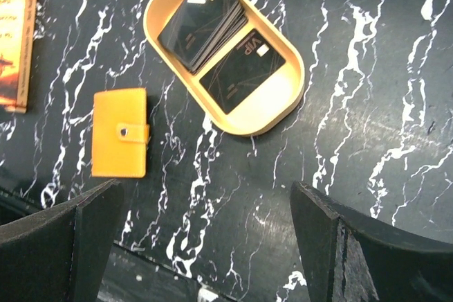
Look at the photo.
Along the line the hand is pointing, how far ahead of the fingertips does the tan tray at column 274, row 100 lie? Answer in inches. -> 6.3 inches.
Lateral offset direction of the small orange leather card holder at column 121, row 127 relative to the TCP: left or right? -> Left.
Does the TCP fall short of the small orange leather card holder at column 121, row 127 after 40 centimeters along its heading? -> Nope.
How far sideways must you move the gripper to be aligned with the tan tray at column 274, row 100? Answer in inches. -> Right: 2.6 inches.
